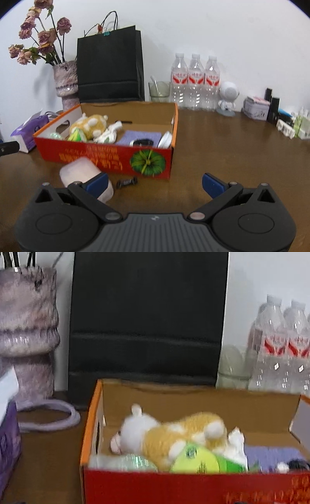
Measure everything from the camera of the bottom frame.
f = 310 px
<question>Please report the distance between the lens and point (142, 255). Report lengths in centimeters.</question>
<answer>48.4 centimeters from the camera.</answer>
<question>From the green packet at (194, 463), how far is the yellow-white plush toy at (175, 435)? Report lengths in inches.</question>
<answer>My estimate is 1.6 inches.</answer>
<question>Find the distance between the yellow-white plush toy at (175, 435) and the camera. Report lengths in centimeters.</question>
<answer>Approximately 31.7 centimeters.</answer>
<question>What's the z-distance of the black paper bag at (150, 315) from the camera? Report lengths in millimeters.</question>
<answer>504 millimeters.</answer>
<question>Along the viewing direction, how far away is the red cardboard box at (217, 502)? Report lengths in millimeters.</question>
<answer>Maybe 245 millimeters.</answer>
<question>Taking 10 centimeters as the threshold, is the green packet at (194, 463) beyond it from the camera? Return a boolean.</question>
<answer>True</answer>
